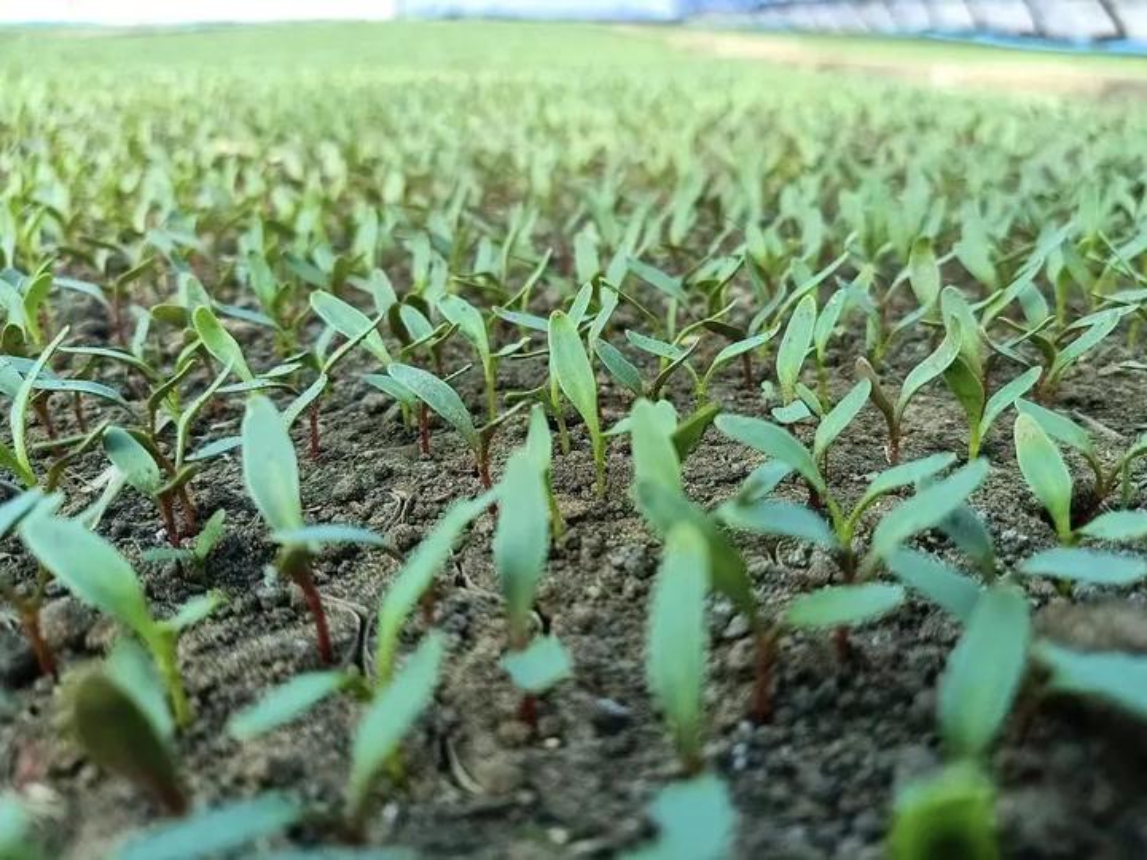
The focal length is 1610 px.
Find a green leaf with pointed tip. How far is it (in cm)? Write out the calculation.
Position in the image: (681, 637)
Edges: (681, 523), (681, 755)
Size in pixels = 755 - 523 = 232 px
Physical size ~ 2.8 cm
Depth = focal length * physical size / size in pixels = 1610 * 2.8 / 232 = 19.4 cm
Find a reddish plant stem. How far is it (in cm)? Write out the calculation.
Position in the image: (316, 612)
Edges: (301, 564), (332, 664)
Size in pixels = sqrt((332 - 301)**2 + (664 - 564)**2) = 105 px
Physical size ~ 1.5 cm
Depth = focal length * physical size / size in pixels = 1610 * 1.5 / 105 = 23.0 cm
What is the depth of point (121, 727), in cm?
19.0
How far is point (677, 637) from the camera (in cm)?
19.6
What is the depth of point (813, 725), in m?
0.223
